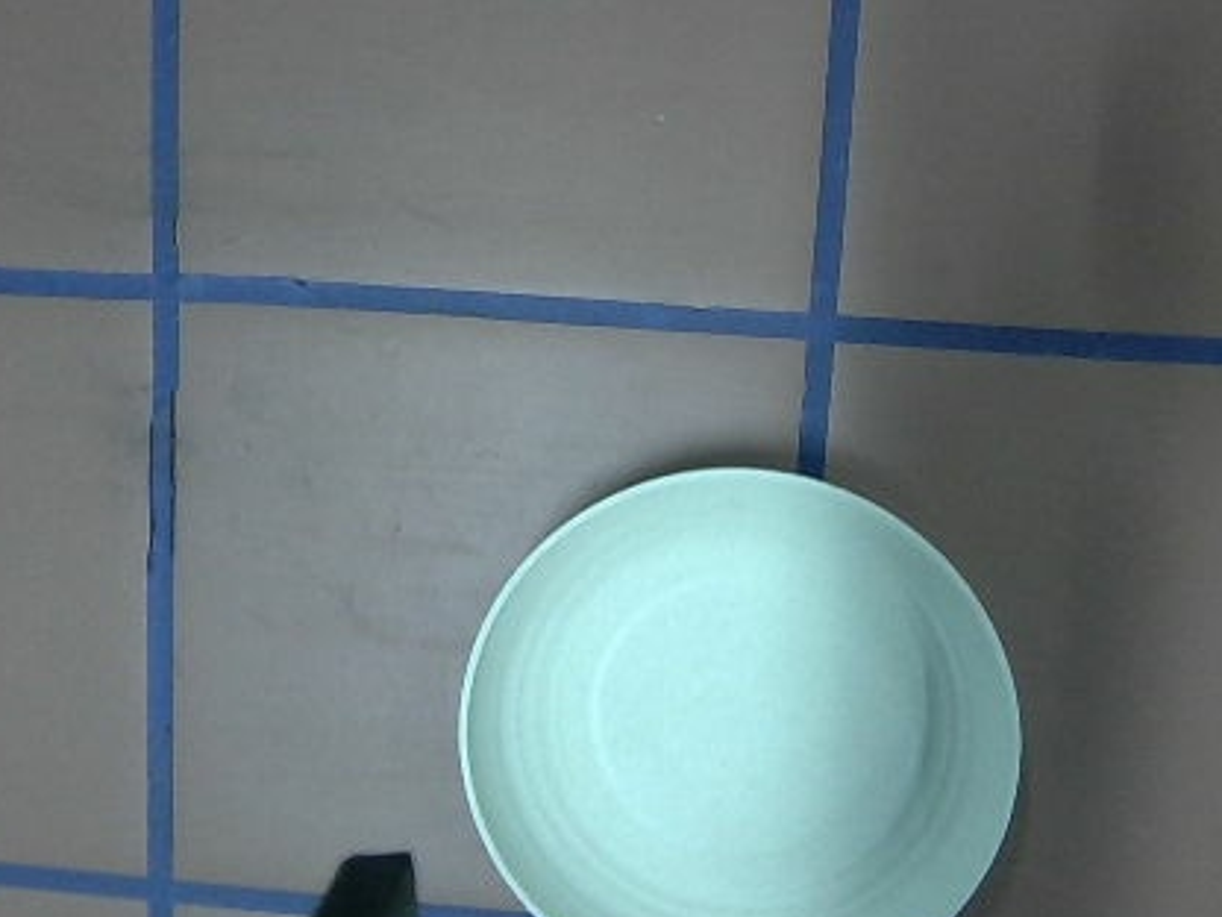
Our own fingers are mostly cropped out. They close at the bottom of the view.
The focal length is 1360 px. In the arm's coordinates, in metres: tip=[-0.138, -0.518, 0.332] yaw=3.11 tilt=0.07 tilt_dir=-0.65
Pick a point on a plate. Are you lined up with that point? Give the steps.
Plate: at (747, 736)
Spot straight below the gripper: (814, 496)
Gap right in the picture ~ -0.025 m
Gap up in the picture ~ -0.093 m
Picture right, in the arm's axes = (cos(yaw), sin(yaw)) = (cos(3.11), sin(3.11)) = (-1.000, 0.032)
Picture up, in the arm's axes = (-sin(yaw), cos(yaw)) = (-0.032, -1.000)
Move = gap right * picture right + gap up * picture up = -0.025 * (-1.000, 0.032) + (-0.093) * (-0.032, -1.000) = (0.028, 0.092) m
Goal = tip + move = (-0.138, -0.518) + (0.028, 0.092) = (-0.110, -0.426) m
Distance to move = sqrt(0.028**2 + 0.092**2) = 0.096 m
Lined up (within 0.02 m)? 0.096 >= 0.02, so no
